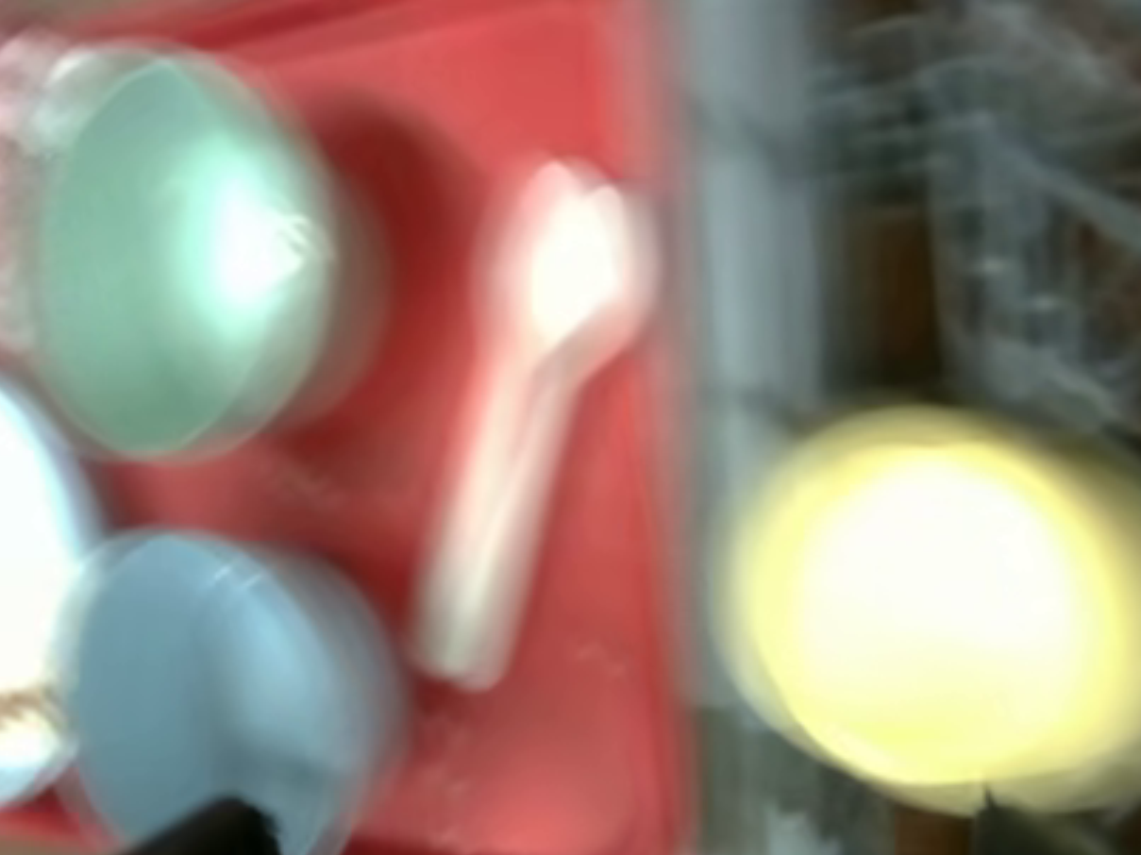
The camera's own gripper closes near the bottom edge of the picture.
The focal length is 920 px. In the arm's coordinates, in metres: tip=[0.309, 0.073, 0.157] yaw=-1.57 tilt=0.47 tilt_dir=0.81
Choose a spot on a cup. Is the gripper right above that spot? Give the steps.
Cup: pixel (961, 610)
Going straight down, the gripper lands at: (753, 666)
Error right in the image ≈ 0.033 m
Error up in the image ≈ 0.014 m
Image right, in the arm's axes = (cos(yaw), sin(yaw)) = (cos(-1.57), sin(-1.57)) = (0.001, -1.000)
Image up, in the arm's axes = (-sin(yaw), cos(yaw)) = (1.000, 0.001)
Move = error right × image right + error up × image up = 0.033 × (0.001, -1.000) + 0.014 × (1.000, 0.001) = (0.014, -0.033) m
Target = tip + move = (0.309, 0.073) + (0.014, -0.033) = (0.323, 0.040) m
Length of the move = √(0.014² + (-0.033)²) = 0.036 m
Lined up (within 0.02 m)? 0.036 ≥ 0.02, so no
